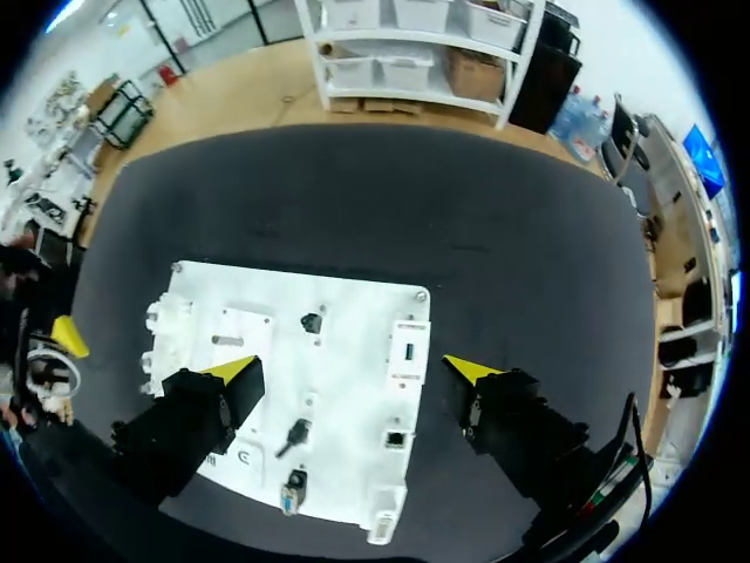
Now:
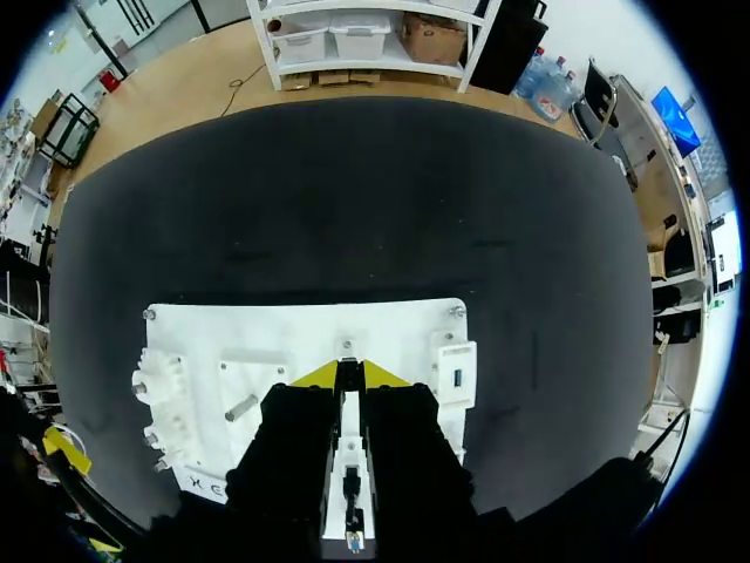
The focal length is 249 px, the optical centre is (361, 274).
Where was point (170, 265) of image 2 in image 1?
[203, 233]
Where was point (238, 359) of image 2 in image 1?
[237, 308]
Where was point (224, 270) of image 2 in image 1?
[244, 241]
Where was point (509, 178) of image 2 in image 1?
[495, 196]
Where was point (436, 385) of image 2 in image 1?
[389, 354]
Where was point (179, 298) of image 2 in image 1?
[204, 258]
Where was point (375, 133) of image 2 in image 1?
[381, 151]
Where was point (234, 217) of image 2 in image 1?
[260, 203]
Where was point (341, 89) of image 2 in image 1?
[384, 116]
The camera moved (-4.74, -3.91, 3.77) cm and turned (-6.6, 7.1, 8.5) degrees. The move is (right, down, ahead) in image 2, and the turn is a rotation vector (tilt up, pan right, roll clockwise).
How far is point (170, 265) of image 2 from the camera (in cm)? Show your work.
Match in image 1: (203, 233)
Lens distortion: too large to triangulate
Estimated depth ≈ 19.1 cm
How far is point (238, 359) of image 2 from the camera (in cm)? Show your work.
Match in image 1: (237, 308)
Lens distortion: too large to triangulate
Estimated depth ≈ 17.3 cm
